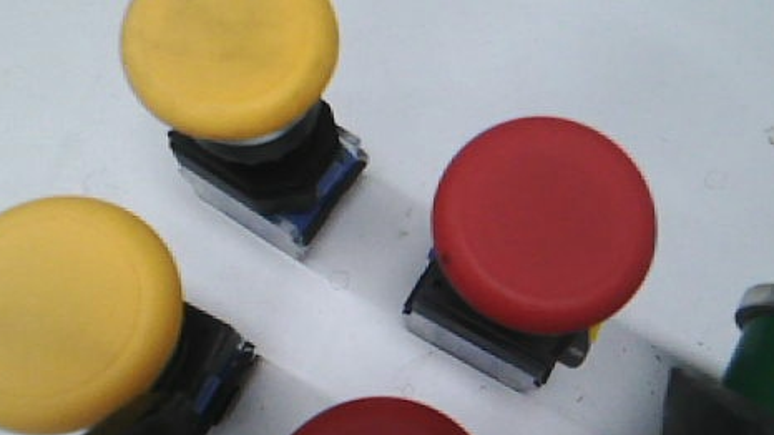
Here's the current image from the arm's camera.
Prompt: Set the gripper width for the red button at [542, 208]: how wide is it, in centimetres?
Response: 3.7 cm

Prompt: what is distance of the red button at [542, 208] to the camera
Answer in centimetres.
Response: 13.6 cm

